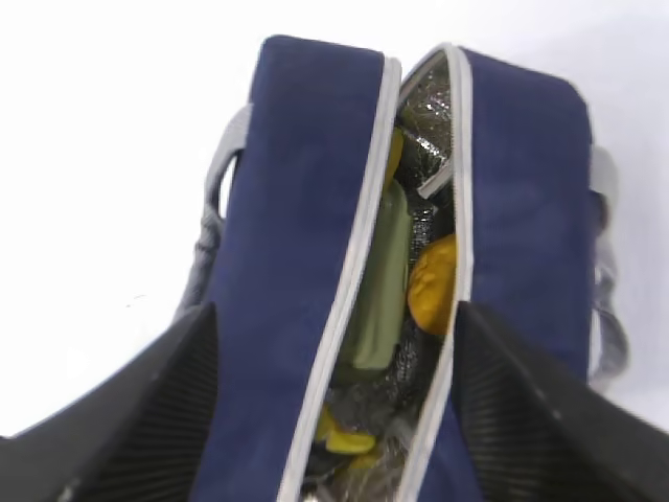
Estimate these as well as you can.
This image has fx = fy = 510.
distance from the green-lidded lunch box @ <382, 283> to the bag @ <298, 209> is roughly 0.141 m
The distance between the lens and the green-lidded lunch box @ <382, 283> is 0.329 m.
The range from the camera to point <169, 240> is 0.429 m.
